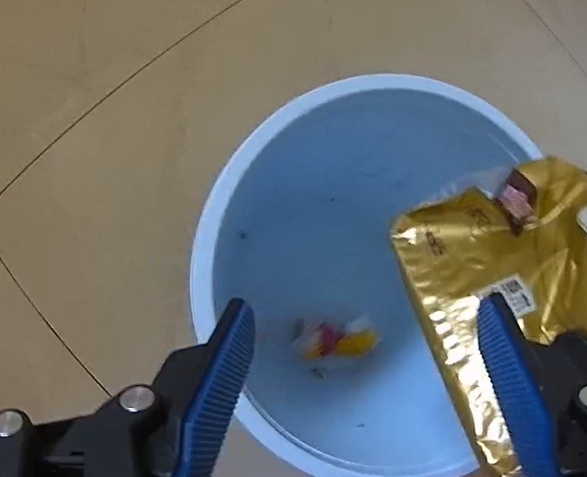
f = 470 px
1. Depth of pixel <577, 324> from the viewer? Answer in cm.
16.4 centimeters
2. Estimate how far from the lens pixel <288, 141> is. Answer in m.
0.274 meters
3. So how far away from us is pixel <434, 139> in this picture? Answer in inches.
12.4 inches
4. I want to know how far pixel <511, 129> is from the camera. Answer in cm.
26.9 centimeters
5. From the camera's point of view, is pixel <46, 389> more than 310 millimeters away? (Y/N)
Y
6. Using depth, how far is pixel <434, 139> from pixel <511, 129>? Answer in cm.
6.0 centimeters
